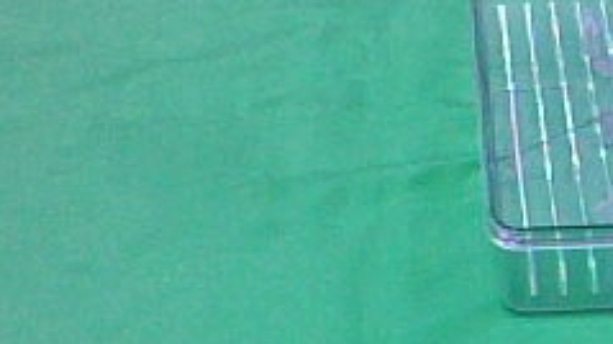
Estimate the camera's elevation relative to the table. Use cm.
Approx. 35.5cm.
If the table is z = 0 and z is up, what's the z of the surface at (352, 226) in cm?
Approx. 0.0cm.
